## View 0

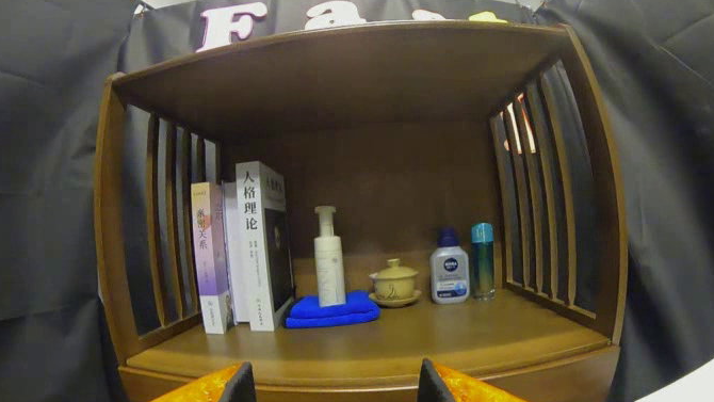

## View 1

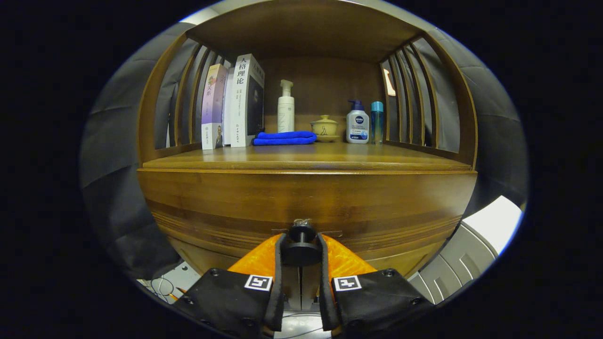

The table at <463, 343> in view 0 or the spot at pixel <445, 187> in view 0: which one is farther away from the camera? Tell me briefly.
The spot at pixel <445, 187> in view 0, by depth.

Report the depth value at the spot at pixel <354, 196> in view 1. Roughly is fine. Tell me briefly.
Somewhere near 14 centimeters.

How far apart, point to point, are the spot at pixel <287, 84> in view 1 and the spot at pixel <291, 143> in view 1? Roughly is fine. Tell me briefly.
Around 20 centimeters.

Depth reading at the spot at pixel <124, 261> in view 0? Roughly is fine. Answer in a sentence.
It's 33 centimeters away.

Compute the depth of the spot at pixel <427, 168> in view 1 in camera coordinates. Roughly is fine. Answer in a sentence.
The depth is 13 centimeters.

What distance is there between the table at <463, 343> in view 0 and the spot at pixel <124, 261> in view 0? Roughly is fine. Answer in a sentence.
The distance is about 40 centimeters.

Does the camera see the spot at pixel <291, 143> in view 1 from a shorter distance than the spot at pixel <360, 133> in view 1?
Yes

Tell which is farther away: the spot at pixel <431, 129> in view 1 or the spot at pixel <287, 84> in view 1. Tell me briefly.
Farther: the spot at pixel <287, 84> in view 1

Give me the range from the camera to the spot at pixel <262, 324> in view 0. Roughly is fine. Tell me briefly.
Looks like 44 centimeters.

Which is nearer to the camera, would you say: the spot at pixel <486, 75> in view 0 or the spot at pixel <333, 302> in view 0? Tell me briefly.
the spot at pixel <486, 75> in view 0

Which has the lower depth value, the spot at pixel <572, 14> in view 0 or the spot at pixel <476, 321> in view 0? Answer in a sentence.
The closer one is the spot at pixel <476, 321> in view 0.

